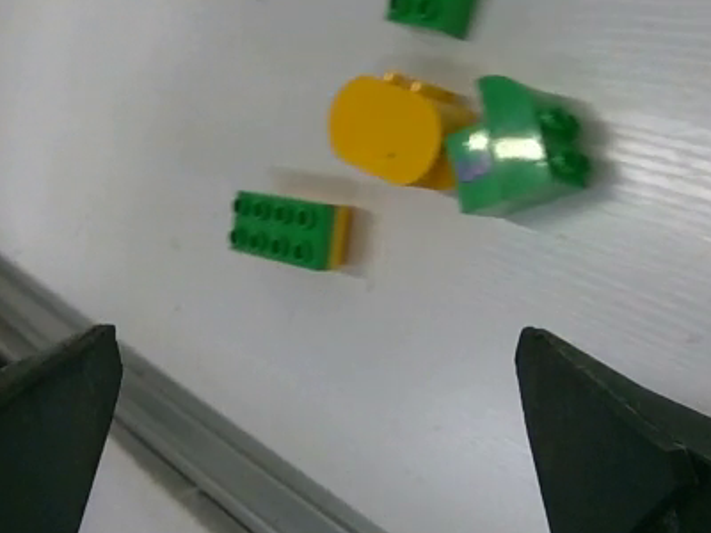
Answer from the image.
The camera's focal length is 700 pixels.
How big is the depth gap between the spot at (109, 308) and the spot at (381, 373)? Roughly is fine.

0.17 m

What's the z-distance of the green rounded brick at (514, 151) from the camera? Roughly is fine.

0.25 m

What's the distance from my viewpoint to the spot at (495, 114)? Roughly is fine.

0.25 m

